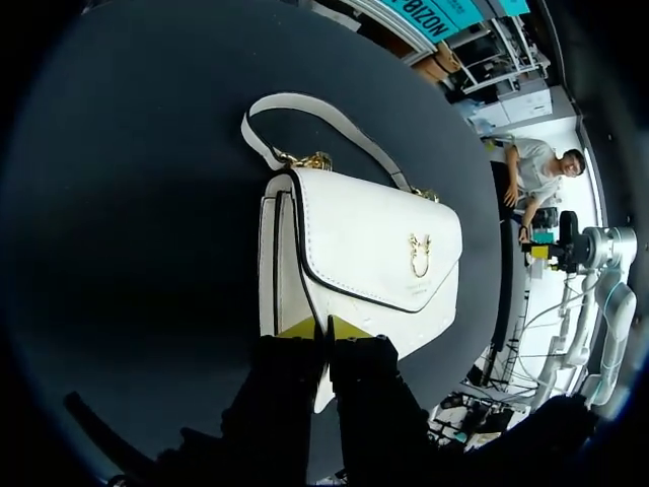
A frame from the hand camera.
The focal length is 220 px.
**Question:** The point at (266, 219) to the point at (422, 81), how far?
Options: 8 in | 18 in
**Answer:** 18 in

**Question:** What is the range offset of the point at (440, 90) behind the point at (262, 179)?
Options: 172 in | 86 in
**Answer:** 86 in

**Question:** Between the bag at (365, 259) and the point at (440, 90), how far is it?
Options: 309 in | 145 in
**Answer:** 145 in

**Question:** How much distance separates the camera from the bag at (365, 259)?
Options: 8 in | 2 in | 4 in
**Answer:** 4 in

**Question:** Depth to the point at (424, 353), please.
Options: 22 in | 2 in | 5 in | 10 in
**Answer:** 10 in

